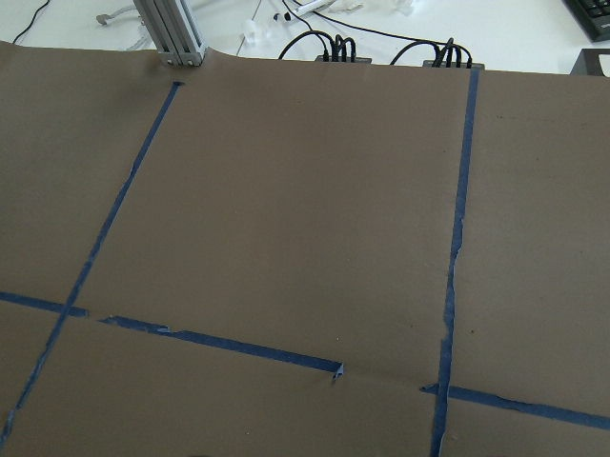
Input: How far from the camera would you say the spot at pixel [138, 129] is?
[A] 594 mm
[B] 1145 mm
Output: A
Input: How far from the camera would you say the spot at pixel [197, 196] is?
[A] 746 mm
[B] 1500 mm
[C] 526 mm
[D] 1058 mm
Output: C
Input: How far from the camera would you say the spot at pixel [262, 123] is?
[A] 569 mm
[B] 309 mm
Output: A
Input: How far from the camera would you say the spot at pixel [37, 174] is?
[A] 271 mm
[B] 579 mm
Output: B
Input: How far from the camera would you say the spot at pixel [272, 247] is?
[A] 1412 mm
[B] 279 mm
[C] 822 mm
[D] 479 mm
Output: D
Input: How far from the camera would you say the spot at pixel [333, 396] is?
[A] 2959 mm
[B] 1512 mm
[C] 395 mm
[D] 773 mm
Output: C
